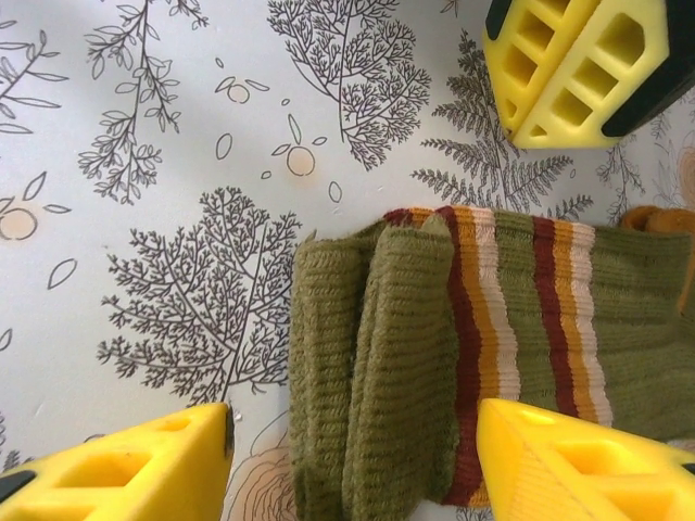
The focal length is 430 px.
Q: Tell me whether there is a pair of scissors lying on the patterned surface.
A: No, there are no scissors.
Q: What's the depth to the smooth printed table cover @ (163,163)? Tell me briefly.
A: The depth is 0.111 m.
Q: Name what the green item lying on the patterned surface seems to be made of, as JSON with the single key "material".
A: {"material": "knitted fabric"}
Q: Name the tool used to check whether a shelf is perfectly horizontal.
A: A spirit level.
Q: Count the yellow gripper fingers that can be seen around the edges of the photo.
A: Three yellow fingers.
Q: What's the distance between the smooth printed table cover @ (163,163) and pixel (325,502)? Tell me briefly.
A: About 0.098 m apart.
